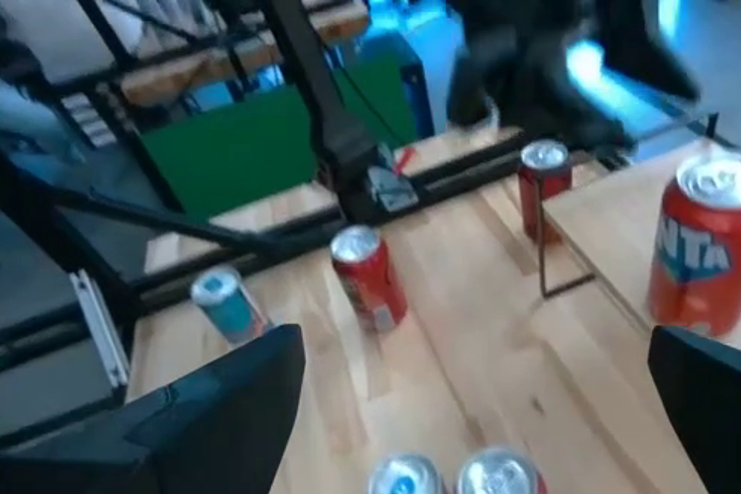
Query: Which edge of the image, right or left, should be trimmed inward to remove the Red Bull can at (x=220, y=294) while keeping the red soda can at (x=363, y=268)?
Result: left
Query: Which horizontal direction in the image must a gripper holding the Red Bull can at (x=220, y=294) go to deliver it to the red soda can at (x=363, y=268), right or left?
Result: right
